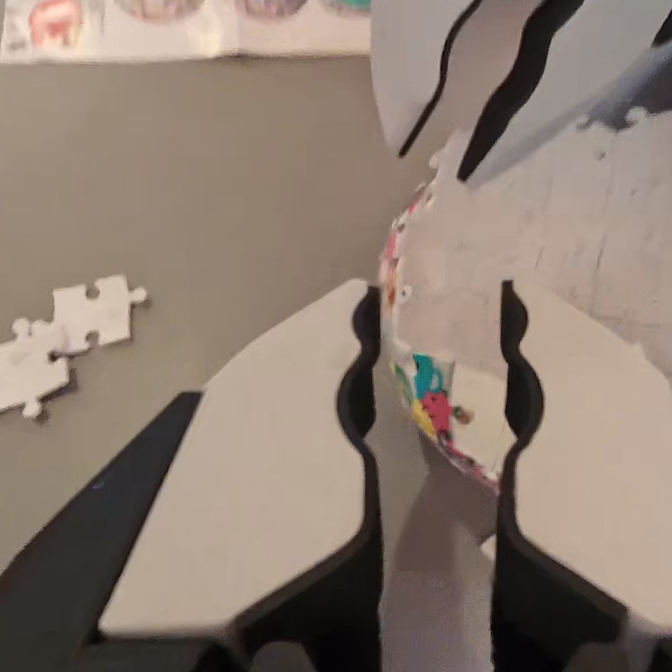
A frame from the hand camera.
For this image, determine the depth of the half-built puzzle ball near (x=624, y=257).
191 mm
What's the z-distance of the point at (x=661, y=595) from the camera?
59 mm
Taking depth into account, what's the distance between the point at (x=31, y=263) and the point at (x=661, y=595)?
266 mm
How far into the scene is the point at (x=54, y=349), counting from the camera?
252 mm
